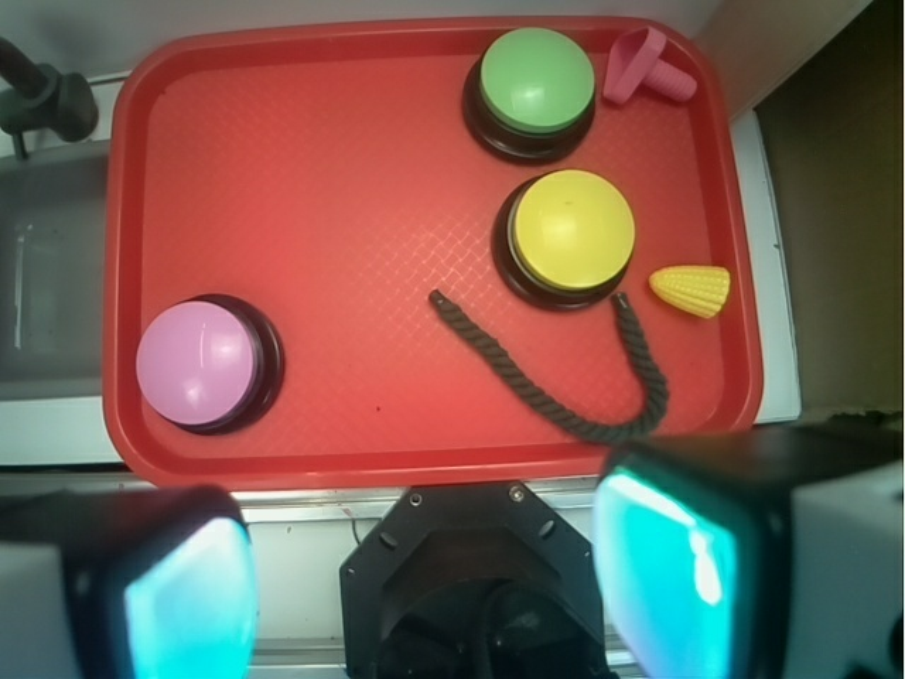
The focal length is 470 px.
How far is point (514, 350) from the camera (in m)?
0.302
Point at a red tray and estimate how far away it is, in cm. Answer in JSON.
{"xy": [313, 170], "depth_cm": 30.7}
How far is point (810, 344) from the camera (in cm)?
29.6
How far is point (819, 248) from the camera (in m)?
0.283
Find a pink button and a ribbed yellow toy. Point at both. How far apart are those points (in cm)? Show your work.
Pink button: at (202, 362), depth ≈ 25.3 cm
Ribbed yellow toy: at (692, 290), depth ≈ 28.1 cm
Offset in the image plane ≈ 28.9 cm
Depth offset = 28.1 - 25.3 = 2.8 cm
Distance = sqrt(offset in the image plane^2 + depth offset^2) = sqrt(28.9^2 + 2.8^2) = 29.0 cm
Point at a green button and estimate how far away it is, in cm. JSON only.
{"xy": [536, 84], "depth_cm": 28.1}
